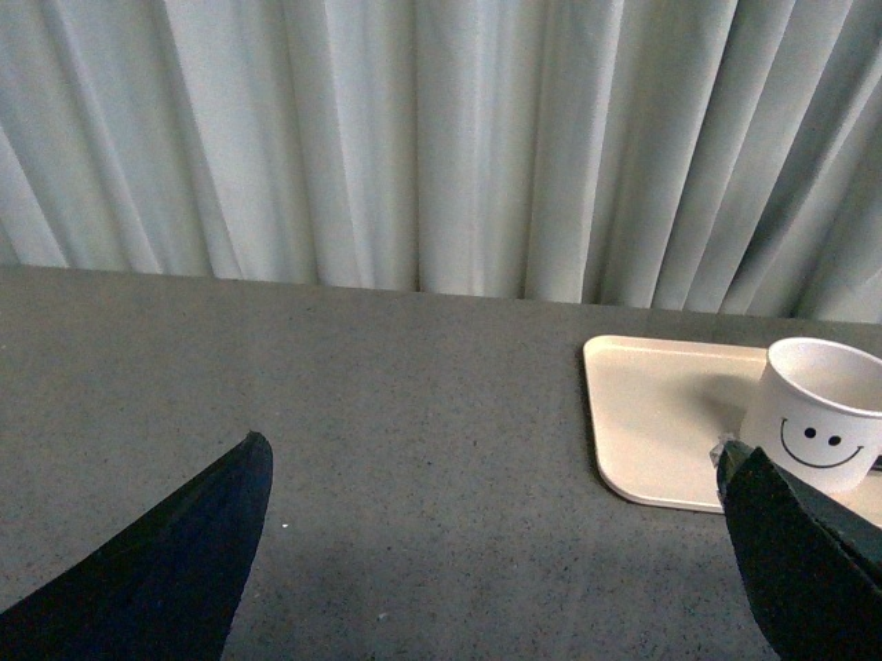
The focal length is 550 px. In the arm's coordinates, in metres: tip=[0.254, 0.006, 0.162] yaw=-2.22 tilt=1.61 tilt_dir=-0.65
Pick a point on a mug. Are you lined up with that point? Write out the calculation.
Mug: pixel (813, 416)
Where the gripper would land if lowered vertically: below the image
Gap right in the image: about 0.240 m
Gap up in the image: about 0.212 m
Image right, in the arm's axes = (cos(yaw), sin(yaw)) = (cos(-2.22), sin(-2.22)) = (-0.605, -0.797)
Image up, in the arm's axes = (-sin(yaw), cos(yaw)) = (0.797, -0.605)
Move = gap right * image right + gap up * image up = 0.240 * (-0.605, -0.797) + 0.212 * (0.797, -0.605) = (0.024, -0.320) m
New position = tip + move = (0.254, 0.006) + (0.024, -0.320) = (0.278, -0.314) m
Length of the move = sqrt(0.024^2 + (-0.320)^2) = 0.321 m
Lined up (within 0.02 m)? 0.321 >= 0.02, so no
